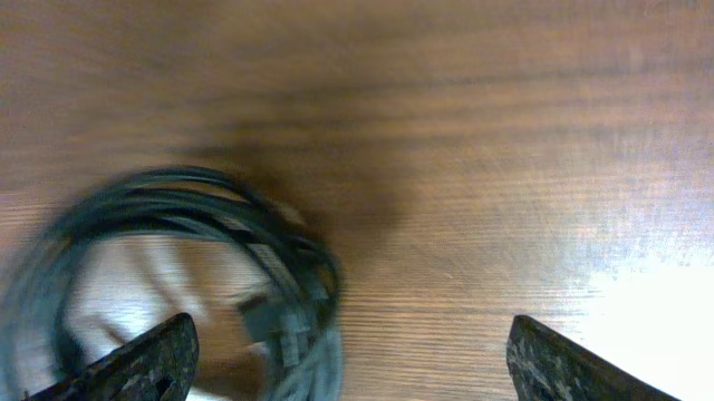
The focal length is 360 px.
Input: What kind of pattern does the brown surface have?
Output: It has streaky wood grain with darker and lighter bands running across it.
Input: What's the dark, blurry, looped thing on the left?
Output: Looks like a coiled black cable
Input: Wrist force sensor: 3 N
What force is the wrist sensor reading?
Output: 3 N
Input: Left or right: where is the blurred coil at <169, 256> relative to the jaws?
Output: Left for the blurred coil at <169, 256>.
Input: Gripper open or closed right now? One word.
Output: Open
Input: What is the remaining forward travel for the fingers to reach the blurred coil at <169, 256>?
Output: 0.082 metres more.
